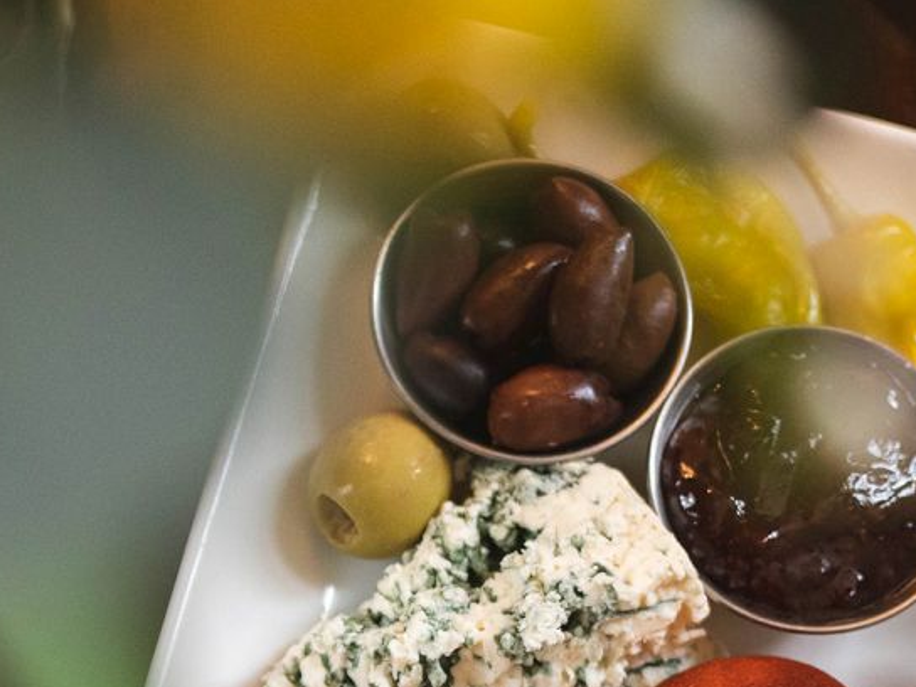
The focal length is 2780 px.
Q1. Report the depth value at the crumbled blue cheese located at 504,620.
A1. approx. 52.7 centimeters

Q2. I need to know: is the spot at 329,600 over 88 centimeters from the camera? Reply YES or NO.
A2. NO

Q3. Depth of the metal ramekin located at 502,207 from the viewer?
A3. approx. 54.1 centimeters

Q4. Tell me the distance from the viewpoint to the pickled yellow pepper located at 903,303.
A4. approx. 55.3 centimeters

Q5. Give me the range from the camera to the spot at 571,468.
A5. approx. 53.6 centimeters

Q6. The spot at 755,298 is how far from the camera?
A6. approx. 54.8 centimeters

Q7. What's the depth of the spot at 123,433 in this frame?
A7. approx. 55.8 centimeters

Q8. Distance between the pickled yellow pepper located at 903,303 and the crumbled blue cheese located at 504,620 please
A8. approx. 10.8 centimeters

